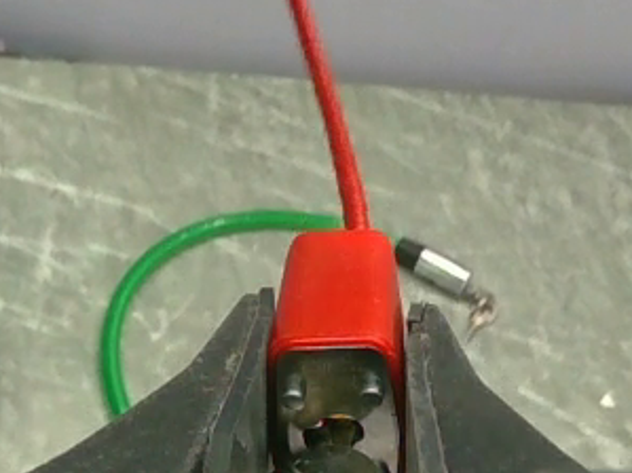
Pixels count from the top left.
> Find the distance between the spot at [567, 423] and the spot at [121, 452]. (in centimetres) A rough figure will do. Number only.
59
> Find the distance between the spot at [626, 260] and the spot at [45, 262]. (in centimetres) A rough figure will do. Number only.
46
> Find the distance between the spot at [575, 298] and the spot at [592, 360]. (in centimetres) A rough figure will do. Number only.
6
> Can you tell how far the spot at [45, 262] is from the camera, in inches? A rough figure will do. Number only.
24
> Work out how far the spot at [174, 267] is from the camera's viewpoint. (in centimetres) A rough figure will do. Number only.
64
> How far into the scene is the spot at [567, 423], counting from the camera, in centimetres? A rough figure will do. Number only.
63
